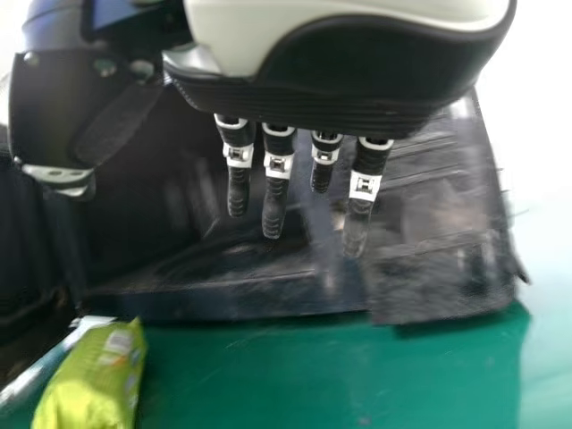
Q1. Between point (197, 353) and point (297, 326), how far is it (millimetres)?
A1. Roughly 90mm in a straight line.

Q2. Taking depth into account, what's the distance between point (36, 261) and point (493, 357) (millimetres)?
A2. Roughly 441mm.

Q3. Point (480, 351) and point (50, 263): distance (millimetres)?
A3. Somewhere around 436mm.

